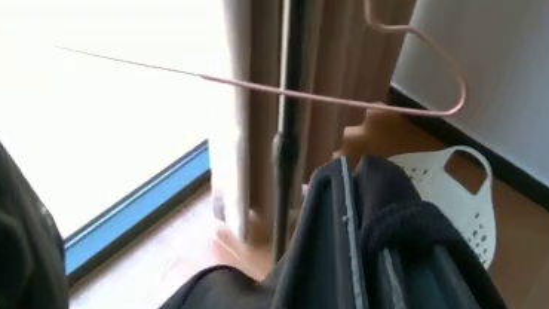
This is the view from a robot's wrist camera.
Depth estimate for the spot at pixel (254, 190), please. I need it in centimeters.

around 137.8 centimeters

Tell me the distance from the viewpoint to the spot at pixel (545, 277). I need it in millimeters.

around 1377 millimeters

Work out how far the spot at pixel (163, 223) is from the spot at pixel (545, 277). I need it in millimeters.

around 1185 millimeters

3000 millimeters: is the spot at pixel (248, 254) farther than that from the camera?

nope

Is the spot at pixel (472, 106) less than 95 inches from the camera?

yep

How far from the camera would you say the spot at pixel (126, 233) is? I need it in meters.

around 1.412 meters

